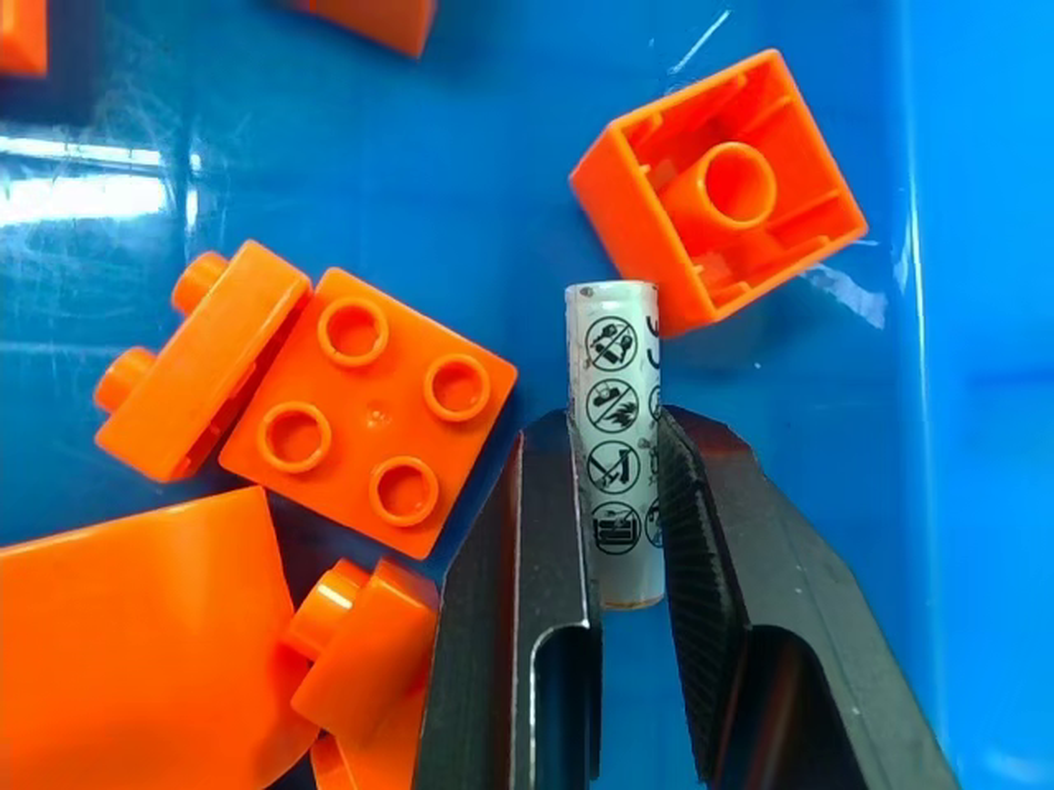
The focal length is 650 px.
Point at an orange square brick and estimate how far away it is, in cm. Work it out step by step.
Pixel: (368, 420)
Edges: (272, 363), (473, 463)
Span in pixels = √((473 - 272)² + (463 - 363)²) = 225 px
Real span ≈ 3.3 cm
Distance = focal length · real span / span in pixels = 650 · 3.3 / 225 = 9.5 cm
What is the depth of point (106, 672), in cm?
7.6
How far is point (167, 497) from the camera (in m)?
0.10
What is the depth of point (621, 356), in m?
0.10
